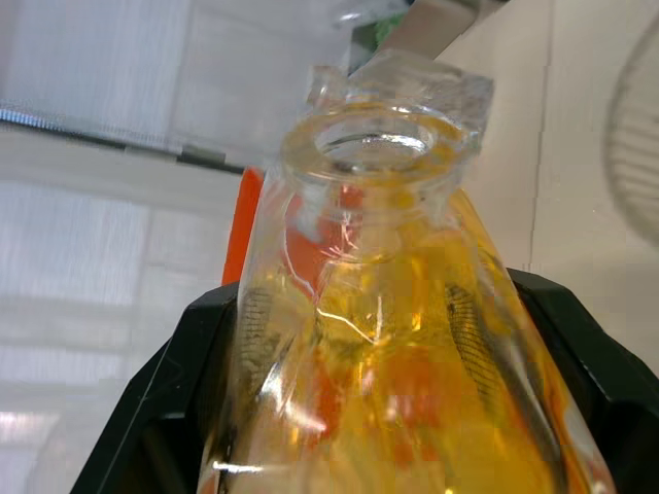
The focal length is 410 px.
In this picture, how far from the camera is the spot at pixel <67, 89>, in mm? 601 mm
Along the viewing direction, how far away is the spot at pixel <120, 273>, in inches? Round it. 23 in
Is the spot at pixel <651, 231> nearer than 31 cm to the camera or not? yes
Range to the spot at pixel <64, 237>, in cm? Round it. 58 cm
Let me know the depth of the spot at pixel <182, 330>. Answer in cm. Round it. 7 cm
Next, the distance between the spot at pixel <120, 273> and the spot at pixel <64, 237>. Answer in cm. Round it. 9 cm
